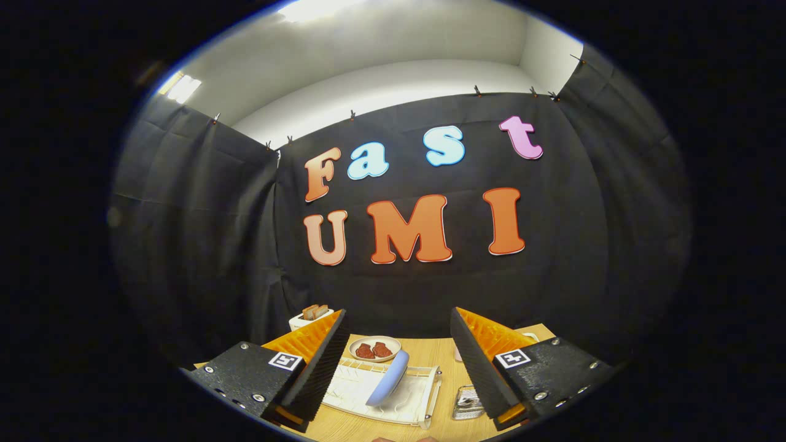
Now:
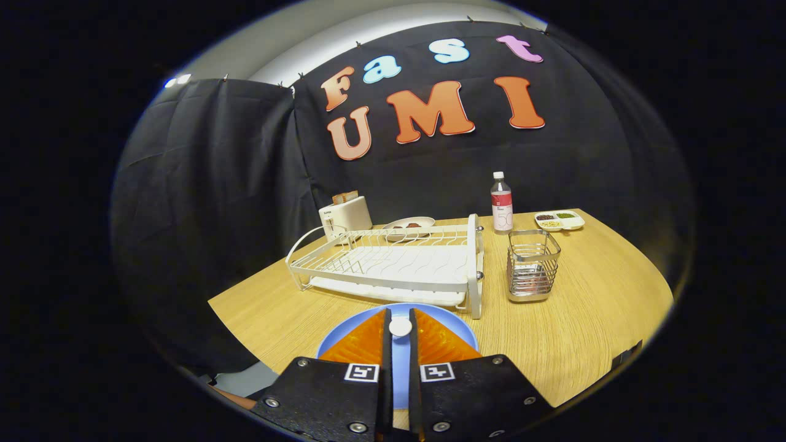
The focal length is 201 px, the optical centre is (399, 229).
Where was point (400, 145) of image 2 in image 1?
[374, 264]
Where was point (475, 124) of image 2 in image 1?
[452, 252]
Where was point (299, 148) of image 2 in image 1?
[274, 233]
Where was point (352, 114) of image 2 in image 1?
[330, 216]
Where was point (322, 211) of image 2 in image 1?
[291, 323]
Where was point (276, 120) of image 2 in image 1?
[255, 193]
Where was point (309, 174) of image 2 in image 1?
[280, 263]
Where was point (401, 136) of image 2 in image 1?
[376, 256]
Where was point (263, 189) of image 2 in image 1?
[234, 271]
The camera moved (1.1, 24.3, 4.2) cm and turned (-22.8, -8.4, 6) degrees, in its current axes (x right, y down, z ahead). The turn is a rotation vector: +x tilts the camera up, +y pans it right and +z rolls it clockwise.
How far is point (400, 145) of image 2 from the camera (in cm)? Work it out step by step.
In image 1: (374, 264)
Lens distortion: too large to triangulate
Estimated depth ≈ 80.4 cm
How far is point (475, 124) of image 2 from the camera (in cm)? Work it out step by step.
In image 1: (452, 252)
Lens distortion: too large to triangulate
Estimated depth ≈ 64.2 cm
